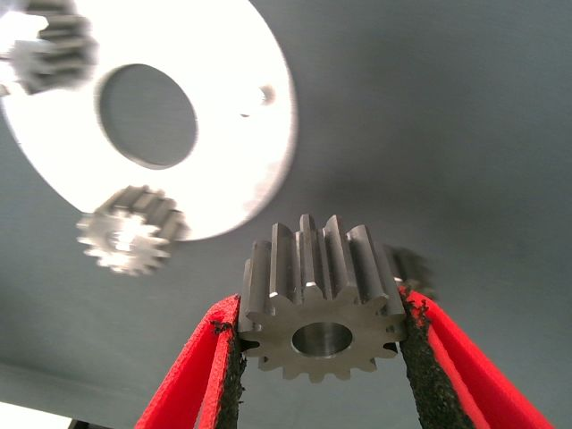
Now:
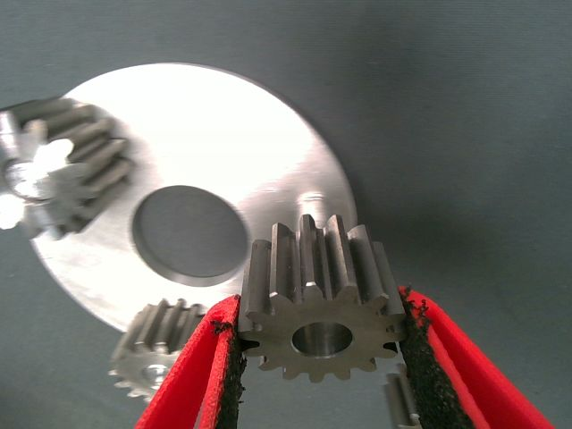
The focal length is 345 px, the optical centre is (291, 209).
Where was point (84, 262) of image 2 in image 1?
[57, 146]
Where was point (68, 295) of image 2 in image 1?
[48, 185]
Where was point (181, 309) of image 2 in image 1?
[144, 192]
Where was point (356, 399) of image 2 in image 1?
hidden
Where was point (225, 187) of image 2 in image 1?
[172, 66]
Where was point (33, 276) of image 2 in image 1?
[16, 166]
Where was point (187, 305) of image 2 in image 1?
[149, 189]
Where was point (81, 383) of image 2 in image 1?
[67, 279]
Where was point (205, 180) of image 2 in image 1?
[153, 60]
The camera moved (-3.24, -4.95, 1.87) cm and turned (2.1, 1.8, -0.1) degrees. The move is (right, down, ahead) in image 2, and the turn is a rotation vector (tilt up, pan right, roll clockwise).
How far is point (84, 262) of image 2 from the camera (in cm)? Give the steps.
Same point in image 1: (57, 146)
Lens distortion: small
Without the rotation = (57, 146) rotated by (-2.1, -1.8, 0.1) degrees = (42, 157)
Shift in y = 157 - 262 = -105 px
Pixels from centre = 157 - 209 = -52 px
Depth = (focal length * move down - pixels from centre * move ahead) / shift = (345 * (-4.95) - (-52) * 1.87) / (-105) = (-1707.75 - (-97.24)) / (-105) = -1610.51 / (-105) = 15.3 cm
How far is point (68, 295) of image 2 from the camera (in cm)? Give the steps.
Same point in image 1: (48, 185)
Lens distortion: small
Without the rotation = (48, 185) rotated by (-2.1, -1.8, 0.1) degrees = (32, 197)
Shift in y = 197 - 295 = -98 px
Pixels from centre = 197 - 209 = -12 px
Depth = (focal length * move down - pixels from centre * move ahead) / shift = (345 * (-4.95) - (-12) * 1.87) / (-98) = (-1707.75 - (-22.44)) / (-98) = -1685.31 / (-98) = 17.2 cm
